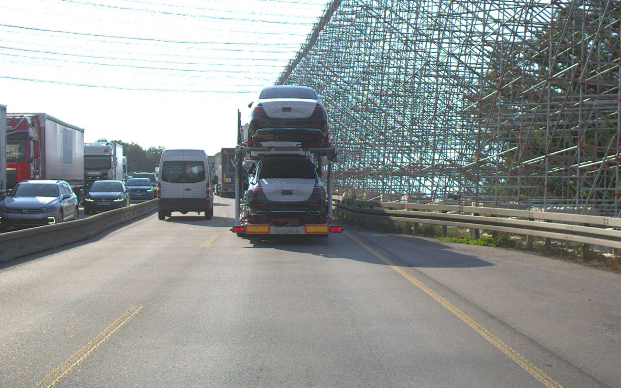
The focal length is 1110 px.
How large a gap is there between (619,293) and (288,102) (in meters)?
11.6

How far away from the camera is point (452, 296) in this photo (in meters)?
14.6

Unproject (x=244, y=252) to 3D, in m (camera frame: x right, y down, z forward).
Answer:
(-1.33, 1.30, 23.22)

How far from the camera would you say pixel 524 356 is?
31.7 ft

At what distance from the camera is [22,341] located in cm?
1029

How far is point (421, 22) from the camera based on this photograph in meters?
60.2

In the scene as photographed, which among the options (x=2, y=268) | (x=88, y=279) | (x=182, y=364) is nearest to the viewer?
(x=182, y=364)

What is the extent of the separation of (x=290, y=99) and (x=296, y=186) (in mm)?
1979

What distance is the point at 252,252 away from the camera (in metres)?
23.2

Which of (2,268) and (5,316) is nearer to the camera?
(5,316)

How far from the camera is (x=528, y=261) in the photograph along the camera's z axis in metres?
21.1

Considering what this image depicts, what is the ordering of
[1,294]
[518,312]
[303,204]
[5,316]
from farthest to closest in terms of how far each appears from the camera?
[303,204] > [1,294] > [518,312] > [5,316]

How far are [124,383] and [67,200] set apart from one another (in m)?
24.7

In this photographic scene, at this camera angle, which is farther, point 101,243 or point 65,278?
point 101,243

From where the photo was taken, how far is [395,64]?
64991 millimetres

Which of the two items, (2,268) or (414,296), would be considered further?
(2,268)

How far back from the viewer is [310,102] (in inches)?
992

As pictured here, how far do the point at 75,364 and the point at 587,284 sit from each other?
944cm

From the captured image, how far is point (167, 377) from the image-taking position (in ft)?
28.0

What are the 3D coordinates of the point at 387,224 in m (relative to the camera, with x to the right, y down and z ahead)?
(2.57, 1.09, 35.81)

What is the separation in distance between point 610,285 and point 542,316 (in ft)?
14.0

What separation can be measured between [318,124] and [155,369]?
16378mm

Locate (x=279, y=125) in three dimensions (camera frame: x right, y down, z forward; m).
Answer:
(-0.66, -1.45, 25.13)
